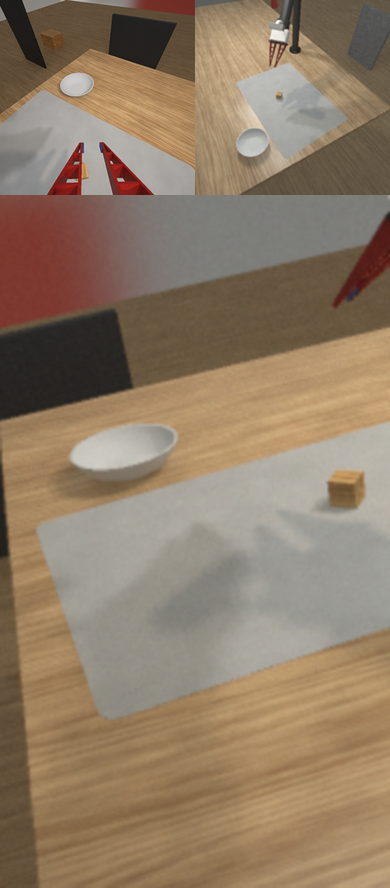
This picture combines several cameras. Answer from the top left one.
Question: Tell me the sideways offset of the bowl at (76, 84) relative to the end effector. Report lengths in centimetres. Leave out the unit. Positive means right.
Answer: -4

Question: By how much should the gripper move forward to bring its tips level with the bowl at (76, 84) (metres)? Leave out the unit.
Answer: 0.38

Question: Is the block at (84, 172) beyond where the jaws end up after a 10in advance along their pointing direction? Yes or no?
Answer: no

